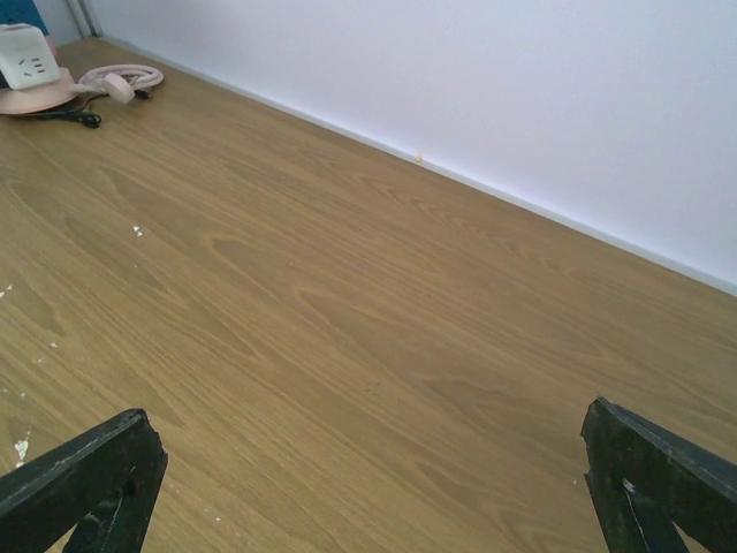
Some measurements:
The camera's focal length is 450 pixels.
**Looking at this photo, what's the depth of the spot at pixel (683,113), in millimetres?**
It's roughly 366 millimetres from the lens.

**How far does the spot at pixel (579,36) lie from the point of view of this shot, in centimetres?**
It's about 37.3 centimetres away.

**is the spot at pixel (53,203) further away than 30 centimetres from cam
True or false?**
True.

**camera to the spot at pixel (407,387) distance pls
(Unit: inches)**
Approximately 13.4 inches.

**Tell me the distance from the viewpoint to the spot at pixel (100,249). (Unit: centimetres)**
Depth: 42.4 centimetres.

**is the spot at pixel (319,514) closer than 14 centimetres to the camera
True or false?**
False.

